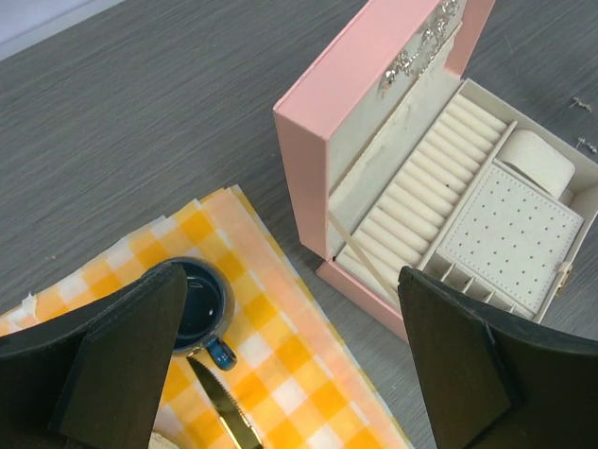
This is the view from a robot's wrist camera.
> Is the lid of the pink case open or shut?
The lid of the pink case is open.
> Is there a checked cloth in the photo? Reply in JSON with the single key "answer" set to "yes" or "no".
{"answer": "yes"}
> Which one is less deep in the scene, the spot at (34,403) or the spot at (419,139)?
The spot at (34,403) is closer.
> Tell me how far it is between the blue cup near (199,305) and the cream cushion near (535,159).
That's roughly 342 millimetres.
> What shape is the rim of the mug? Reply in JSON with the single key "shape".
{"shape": "round"}
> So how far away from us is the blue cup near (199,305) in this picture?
It's about 349 millimetres away.
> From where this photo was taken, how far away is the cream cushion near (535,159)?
It's roughly 342 millimetres from the lens.
